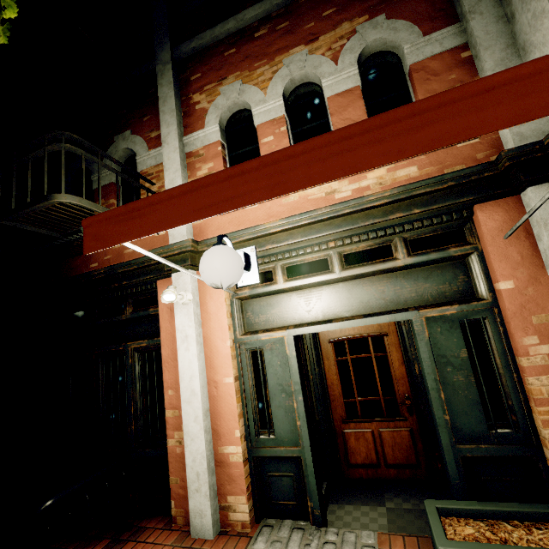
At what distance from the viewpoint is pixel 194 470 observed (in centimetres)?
322

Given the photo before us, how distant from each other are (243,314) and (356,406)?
7.25 ft

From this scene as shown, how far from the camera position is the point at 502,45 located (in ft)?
9.07

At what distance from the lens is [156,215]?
62.2 inches

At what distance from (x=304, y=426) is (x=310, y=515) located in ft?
3.03

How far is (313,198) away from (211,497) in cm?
369

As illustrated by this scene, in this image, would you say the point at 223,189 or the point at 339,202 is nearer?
the point at 223,189

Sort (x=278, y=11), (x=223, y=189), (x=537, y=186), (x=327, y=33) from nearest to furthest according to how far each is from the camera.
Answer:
(x=223, y=189), (x=537, y=186), (x=327, y=33), (x=278, y=11)

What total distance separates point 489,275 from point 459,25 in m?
2.79

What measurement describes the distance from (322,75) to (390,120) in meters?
3.00

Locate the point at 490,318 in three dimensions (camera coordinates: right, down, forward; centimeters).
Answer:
(217, 45, 277)

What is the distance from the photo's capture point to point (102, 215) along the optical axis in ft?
5.61

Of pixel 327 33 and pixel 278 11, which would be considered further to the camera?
pixel 278 11

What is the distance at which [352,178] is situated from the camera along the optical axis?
10.6 feet

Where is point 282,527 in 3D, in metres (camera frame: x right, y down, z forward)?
(0.09, 2.79, 3.02)

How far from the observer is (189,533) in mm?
3211

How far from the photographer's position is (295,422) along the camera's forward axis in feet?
10.6

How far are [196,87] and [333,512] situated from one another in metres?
6.25

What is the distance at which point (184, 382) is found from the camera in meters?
3.43

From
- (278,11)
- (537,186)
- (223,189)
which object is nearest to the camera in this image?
(223,189)

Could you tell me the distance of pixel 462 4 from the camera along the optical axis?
2971mm

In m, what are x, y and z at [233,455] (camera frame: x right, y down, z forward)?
(-0.48, 2.15, 3.25)

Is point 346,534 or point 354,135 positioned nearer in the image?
point 354,135
